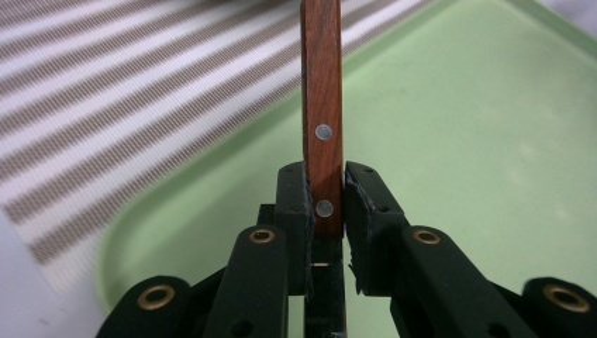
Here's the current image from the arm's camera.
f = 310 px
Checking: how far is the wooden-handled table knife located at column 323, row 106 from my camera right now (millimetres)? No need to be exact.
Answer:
94 millimeters
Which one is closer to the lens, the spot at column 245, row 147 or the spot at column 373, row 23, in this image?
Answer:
the spot at column 245, row 147
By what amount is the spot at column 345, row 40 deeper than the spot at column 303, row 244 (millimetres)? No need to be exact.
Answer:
145 millimeters
